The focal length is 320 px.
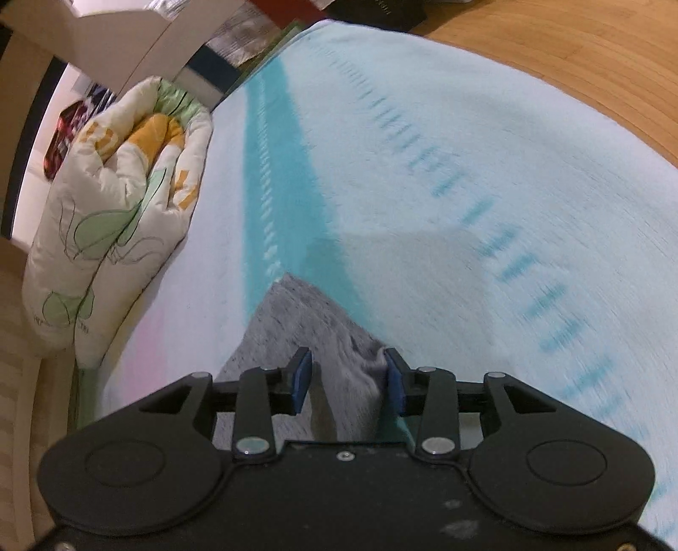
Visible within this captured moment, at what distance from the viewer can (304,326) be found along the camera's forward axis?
0.526 feet

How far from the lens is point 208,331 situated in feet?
0.886

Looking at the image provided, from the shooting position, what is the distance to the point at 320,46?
1.370 feet

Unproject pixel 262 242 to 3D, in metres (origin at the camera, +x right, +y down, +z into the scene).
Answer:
(-0.072, -0.036, 0.262)

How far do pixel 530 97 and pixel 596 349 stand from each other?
0.488 ft

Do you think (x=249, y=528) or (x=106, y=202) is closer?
(x=249, y=528)

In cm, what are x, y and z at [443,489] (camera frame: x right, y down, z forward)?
(1.7, 3.6, 4.5)

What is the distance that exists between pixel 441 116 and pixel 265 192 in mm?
187

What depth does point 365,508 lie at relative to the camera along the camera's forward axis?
0.138ft

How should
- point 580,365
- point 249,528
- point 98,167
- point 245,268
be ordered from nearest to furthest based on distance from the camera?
1. point 249,528
2. point 580,365
3. point 245,268
4. point 98,167

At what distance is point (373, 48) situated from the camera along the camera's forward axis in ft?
0.960

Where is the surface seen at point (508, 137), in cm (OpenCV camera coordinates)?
(8.9, -8.2, 14.6)

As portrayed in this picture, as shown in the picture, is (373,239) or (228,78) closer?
(373,239)

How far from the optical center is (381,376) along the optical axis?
12.1 cm

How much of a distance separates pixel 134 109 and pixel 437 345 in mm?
693

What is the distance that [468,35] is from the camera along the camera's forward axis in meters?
0.747

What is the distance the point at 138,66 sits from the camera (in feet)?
1.708

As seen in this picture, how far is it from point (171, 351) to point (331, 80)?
1.199 ft

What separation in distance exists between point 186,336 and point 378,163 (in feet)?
0.828

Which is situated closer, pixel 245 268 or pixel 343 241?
pixel 343 241

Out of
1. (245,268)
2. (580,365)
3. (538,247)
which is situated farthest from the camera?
(245,268)

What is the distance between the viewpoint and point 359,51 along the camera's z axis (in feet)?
1.028

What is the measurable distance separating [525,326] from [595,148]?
9.8 cm
